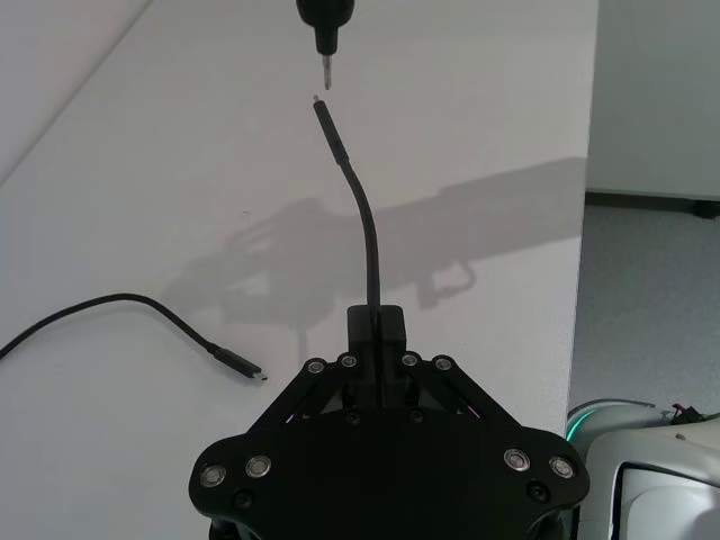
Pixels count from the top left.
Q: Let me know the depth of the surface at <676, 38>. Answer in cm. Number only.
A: 78.4
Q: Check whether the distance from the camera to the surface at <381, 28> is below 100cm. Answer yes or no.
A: Yes.
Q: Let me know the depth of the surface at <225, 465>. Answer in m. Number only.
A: 0.103
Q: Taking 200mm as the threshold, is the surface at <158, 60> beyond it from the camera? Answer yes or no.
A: Yes.
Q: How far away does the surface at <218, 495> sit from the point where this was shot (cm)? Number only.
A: 9.6
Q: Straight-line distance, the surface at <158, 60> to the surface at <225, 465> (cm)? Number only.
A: 59.3
